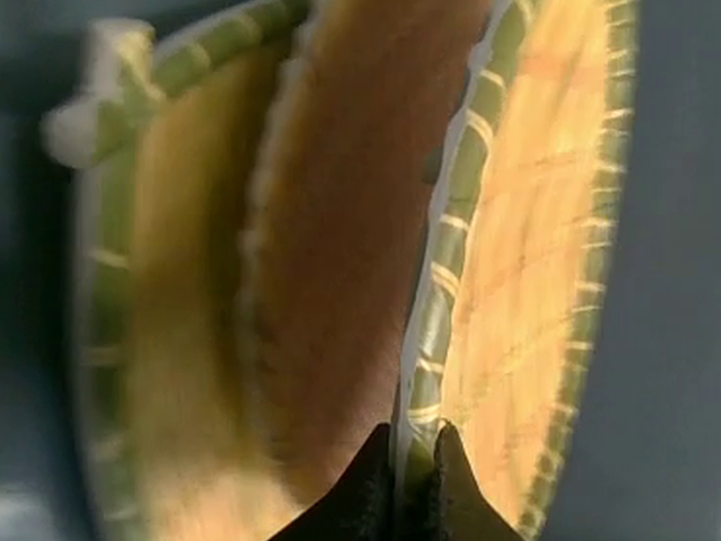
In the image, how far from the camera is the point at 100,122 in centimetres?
11.9

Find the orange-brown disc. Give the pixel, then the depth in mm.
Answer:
[360,223], 192 mm

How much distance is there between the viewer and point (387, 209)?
0.670 ft

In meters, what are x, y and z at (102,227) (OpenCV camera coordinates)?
(-0.041, -0.006, 0.129)

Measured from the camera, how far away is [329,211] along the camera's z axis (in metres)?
0.177

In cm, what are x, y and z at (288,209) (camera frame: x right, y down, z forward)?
(-1.4, -1.2, 16.1)

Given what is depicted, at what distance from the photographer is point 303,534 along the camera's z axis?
8.8 cm

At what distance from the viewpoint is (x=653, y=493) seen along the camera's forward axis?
0.367 m

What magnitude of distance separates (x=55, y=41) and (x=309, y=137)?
4.8 cm

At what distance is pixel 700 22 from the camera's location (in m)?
0.321

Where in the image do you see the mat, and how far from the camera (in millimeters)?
[176,379], 158 millimeters

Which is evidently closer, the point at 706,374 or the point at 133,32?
the point at 133,32

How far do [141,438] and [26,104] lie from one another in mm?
64

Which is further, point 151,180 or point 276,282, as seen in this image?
point 276,282

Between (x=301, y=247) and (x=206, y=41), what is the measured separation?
0.150ft

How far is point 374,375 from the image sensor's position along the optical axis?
211mm

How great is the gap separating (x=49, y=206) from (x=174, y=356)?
36mm

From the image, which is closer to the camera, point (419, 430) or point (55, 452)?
point (419, 430)

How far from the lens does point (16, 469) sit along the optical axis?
14.4 centimetres
